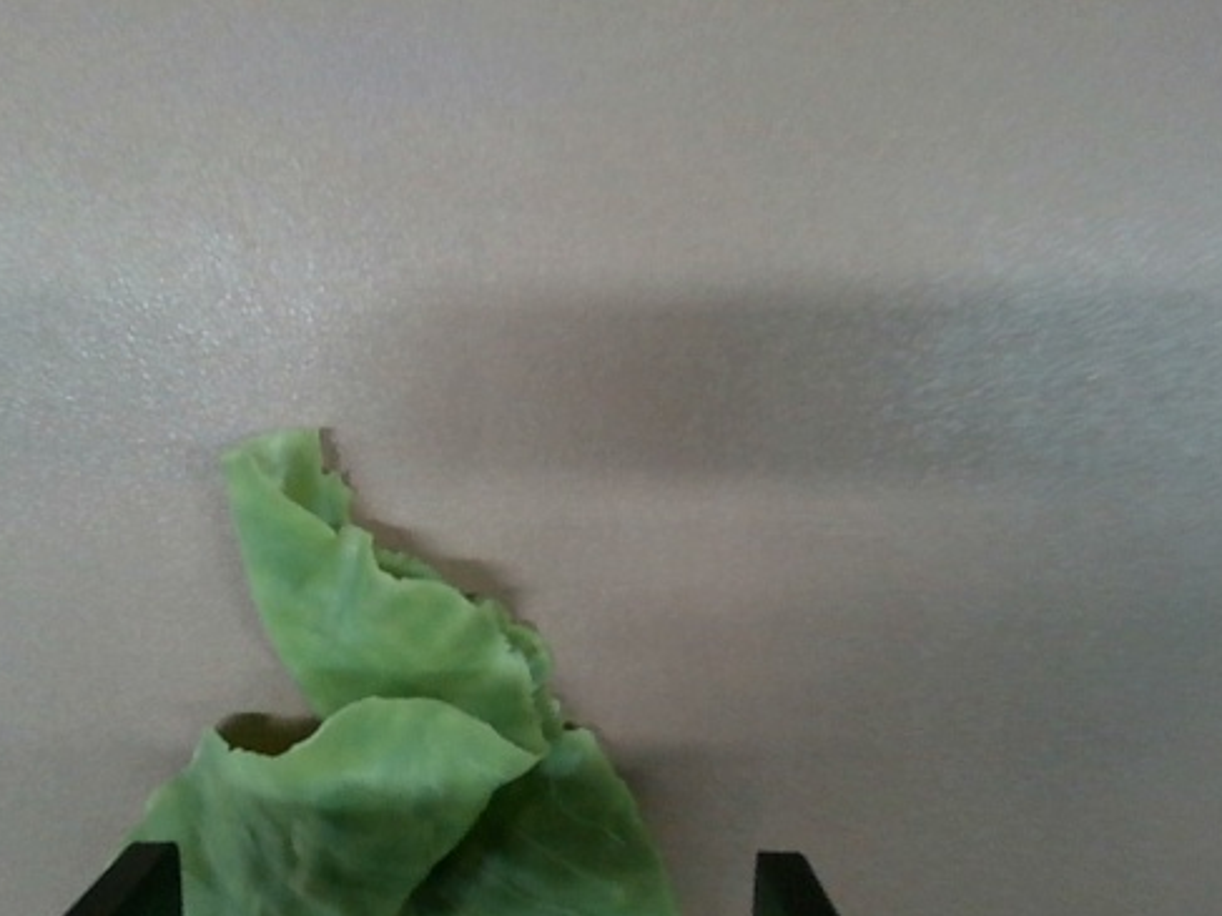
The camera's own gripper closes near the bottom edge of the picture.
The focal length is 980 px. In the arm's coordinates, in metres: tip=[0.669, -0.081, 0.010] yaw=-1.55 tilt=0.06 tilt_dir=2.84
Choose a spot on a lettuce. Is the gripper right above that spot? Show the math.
Lettuce: pixel (430, 897)
Going straight down, the gripper lands at: (471, 880)
Offset right in the image: about -0.007 m
Offset up in the image: about -0.004 m
Image right, in the arm's axes = (cos(yaw), sin(yaw)) = (cos(-1.55), sin(-1.55)) = (0.021, -1.000)
Image up, in the arm's axes = (-sin(yaw), cos(yaw)) = (1.000, 0.021)
Move = offset right * image right + offset up * image up = -0.007 * (0.021, -1.000) + (-0.004) * (1.000, 0.021) = (-0.004, 0.007) m
Target = tip + move = (0.669, -0.081) + (-0.004, 0.007) = (0.665, -0.074) m
Distance to move = sqrt((-0.004)^2 + 0.007^2) = 0.008 m
Lined up (within 0.02 m)? 0.008 < 0.02, so yes
